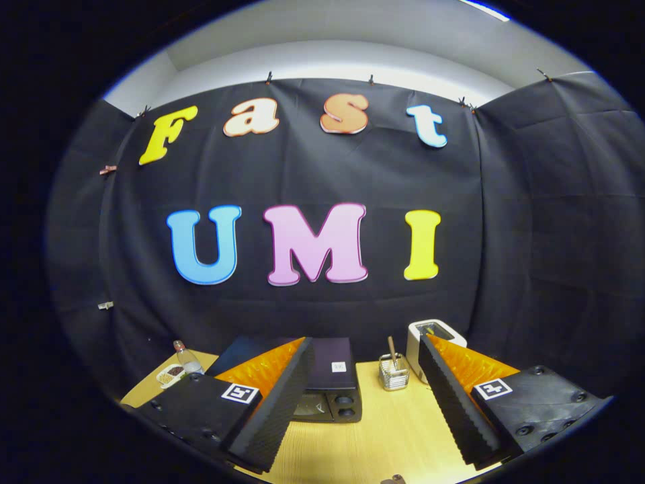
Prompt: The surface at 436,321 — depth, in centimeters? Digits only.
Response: 58.4

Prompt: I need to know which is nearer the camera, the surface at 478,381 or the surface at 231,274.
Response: surface at 478,381

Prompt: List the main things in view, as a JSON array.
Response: ["black curtain", "colourful letters", "clips", "gripper fingers", "table", "dark box-shaped appliance with knobs", "white appliance", "small square container", "bottle"]

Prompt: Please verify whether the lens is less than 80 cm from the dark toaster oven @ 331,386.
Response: yep

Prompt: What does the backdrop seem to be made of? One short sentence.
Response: It seems to be made of fabric.

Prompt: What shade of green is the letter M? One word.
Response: Pink

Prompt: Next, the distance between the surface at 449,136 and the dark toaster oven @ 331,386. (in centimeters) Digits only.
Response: 116.0

